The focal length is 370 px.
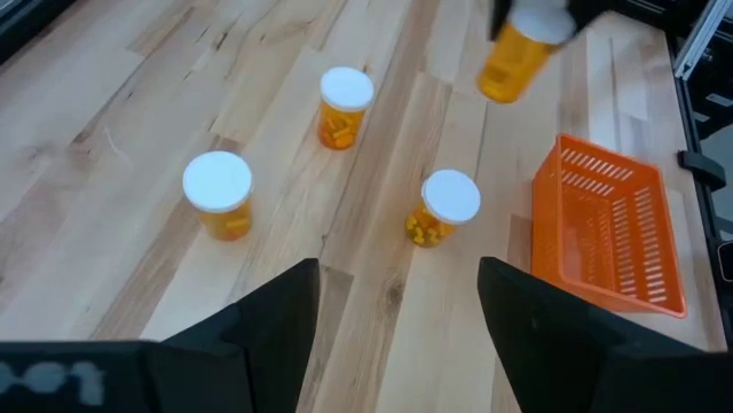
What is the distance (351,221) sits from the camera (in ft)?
1.08

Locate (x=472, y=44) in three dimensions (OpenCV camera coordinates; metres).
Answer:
(0.134, -0.215, 0.478)

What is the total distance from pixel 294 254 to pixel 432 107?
227 mm

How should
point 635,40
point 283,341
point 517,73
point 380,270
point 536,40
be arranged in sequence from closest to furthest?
point 283,341 → point 536,40 → point 517,73 → point 380,270 → point 635,40

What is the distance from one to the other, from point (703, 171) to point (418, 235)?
0.39 m

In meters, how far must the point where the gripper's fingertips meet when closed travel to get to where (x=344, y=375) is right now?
0.20

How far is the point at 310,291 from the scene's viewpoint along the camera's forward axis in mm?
94

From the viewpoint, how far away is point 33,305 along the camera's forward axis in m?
0.25

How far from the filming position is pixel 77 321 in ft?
0.83

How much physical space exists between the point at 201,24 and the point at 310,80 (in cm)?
13.5

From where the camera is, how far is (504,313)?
0.09 m

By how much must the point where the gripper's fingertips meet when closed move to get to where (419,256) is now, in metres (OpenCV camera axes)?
(0.035, 0.022, 0.220)

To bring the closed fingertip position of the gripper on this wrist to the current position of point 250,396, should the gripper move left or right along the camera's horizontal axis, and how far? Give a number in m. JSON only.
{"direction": "left", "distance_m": 0.030}

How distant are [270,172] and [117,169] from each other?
124 mm

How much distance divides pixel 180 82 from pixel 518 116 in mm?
368

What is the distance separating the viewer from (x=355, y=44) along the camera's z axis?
432mm

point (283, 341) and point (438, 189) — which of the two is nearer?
point (283, 341)

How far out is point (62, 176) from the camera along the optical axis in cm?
29.4

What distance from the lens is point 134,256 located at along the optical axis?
27.9 centimetres

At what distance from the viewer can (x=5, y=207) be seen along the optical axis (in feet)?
0.90

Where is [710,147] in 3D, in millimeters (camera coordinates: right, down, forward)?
(454, -83, 488)

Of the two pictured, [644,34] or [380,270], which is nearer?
[380,270]

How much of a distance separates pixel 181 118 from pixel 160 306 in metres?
0.17

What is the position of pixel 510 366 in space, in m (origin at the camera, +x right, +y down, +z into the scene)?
(0.033, 0.037, 0.087)

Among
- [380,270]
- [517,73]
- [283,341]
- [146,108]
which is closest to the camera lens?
[283,341]

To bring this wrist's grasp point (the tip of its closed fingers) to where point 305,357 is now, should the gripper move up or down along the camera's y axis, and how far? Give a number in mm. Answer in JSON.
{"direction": "down", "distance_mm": 17}

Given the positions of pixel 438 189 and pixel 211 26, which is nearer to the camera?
pixel 438 189
